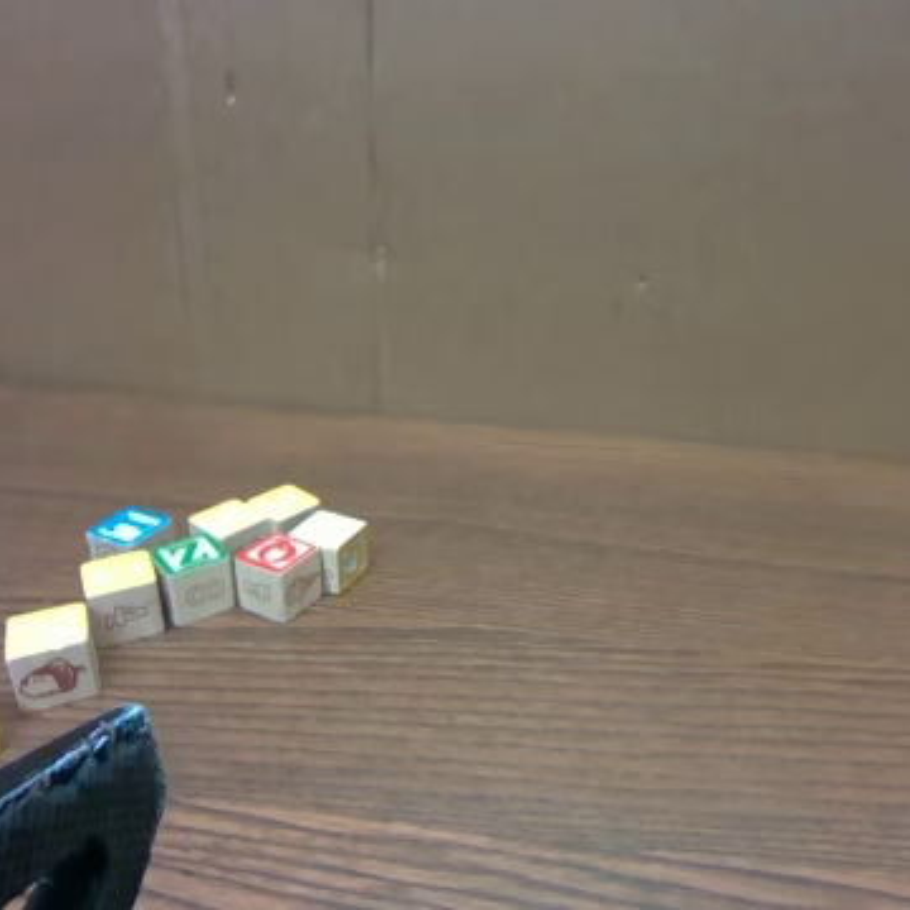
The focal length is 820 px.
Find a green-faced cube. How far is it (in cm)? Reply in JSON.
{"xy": [190, 559], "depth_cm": 39.6}
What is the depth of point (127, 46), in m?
0.553
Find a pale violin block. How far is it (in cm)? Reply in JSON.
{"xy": [274, 564], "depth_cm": 39.7}
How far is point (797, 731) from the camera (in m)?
0.357
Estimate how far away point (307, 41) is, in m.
0.540
